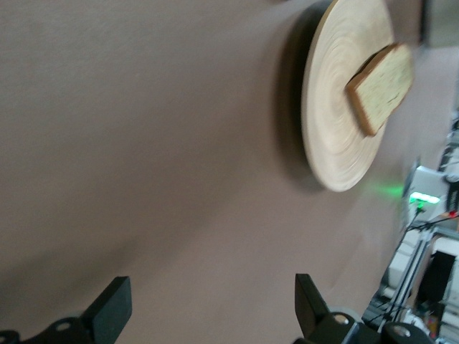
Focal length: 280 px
Am I, at my fingertips, closer than 200 mm to the round light-wood plate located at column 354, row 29? Yes or no?

no

